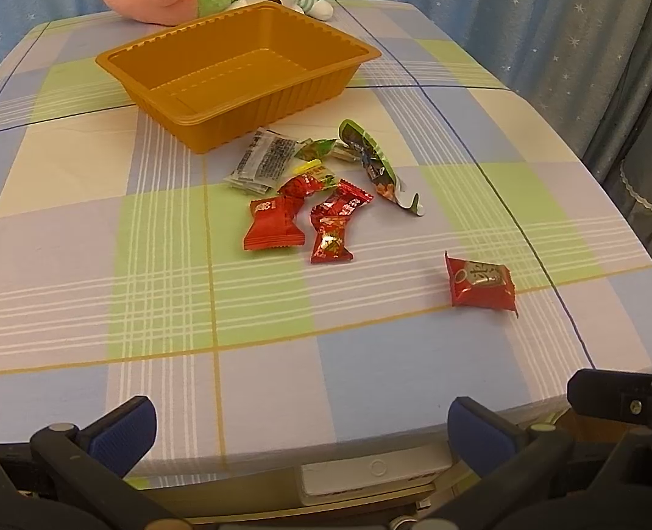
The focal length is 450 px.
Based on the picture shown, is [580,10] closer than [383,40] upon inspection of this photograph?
No

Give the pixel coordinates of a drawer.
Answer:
(375, 469)

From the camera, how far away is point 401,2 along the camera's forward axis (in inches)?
33.80

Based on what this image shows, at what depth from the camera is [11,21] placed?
71.3 centimetres

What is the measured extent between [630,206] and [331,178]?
4.252 ft

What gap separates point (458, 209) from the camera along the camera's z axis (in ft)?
1.404

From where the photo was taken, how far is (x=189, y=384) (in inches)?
11.21

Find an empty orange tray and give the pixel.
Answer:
[241,70]

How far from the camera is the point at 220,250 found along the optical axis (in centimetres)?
36.3

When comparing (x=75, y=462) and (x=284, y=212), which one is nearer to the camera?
(x=75, y=462)

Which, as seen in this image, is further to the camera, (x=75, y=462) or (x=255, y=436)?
(x=255, y=436)

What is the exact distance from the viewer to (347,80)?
52.2cm

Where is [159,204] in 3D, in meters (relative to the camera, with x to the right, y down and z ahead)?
(-0.150, -0.056, 0.390)

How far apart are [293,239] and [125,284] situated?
0.452ft

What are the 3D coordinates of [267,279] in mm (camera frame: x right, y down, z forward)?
(-45, 11, 349)

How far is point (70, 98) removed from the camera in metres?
0.504

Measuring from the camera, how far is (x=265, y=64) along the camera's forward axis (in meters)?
0.576

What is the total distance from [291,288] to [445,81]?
1.438 feet

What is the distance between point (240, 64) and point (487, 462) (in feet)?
1.936
